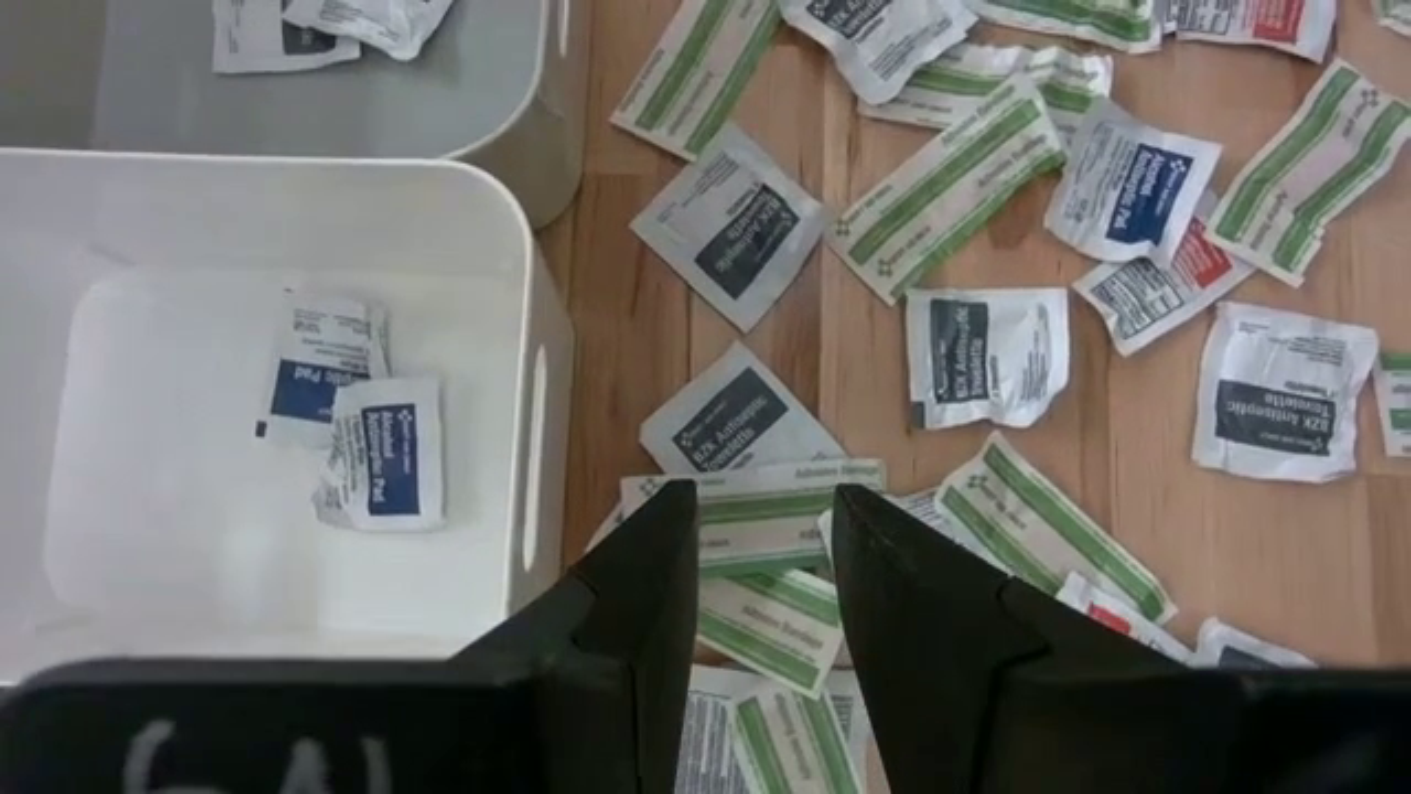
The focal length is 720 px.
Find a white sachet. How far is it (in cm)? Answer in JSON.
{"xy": [1286, 362], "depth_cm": 23.5}
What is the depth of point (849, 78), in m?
0.25
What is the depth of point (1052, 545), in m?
0.23
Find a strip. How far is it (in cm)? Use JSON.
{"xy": [933, 201], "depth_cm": 24.6}
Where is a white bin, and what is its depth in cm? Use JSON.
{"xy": [173, 559], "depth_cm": 23.9}
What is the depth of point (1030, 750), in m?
0.06
